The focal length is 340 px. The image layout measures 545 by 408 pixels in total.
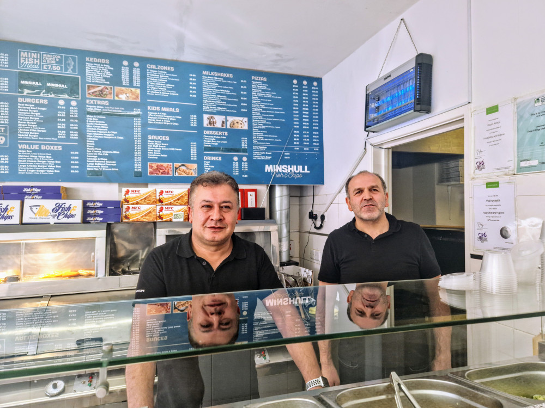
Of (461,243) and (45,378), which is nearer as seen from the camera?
(45,378)

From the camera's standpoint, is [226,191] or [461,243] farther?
[461,243]

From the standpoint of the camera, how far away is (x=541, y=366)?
1.00 metres

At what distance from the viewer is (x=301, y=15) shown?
2.40 meters

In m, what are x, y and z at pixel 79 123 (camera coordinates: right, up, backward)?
(-1.60, 0.67, -2.86)

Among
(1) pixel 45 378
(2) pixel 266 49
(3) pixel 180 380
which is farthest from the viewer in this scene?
(2) pixel 266 49

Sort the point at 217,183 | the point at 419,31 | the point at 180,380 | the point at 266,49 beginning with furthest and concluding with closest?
1. the point at 266,49
2. the point at 419,31
3. the point at 217,183
4. the point at 180,380

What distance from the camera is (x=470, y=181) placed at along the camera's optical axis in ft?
6.15

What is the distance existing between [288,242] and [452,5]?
2296 millimetres

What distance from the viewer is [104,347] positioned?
2.21 ft

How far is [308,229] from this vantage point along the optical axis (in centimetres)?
370

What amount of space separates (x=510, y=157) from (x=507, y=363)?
1.03 metres

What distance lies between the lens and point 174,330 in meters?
0.76

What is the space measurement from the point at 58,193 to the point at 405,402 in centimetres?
274

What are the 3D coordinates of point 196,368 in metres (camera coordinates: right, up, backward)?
(-0.19, -0.42, -0.87)

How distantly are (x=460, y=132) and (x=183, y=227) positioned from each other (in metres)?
2.15

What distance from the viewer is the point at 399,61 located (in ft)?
7.89

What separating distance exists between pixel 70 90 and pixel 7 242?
4.27 ft

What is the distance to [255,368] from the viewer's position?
2.96ft

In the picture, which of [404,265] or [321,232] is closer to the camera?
[404,265]

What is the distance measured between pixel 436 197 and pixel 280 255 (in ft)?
5.21

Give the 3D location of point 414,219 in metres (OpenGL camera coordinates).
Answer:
(1.10, -0.12, -2.66)

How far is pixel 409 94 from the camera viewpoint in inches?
86.4
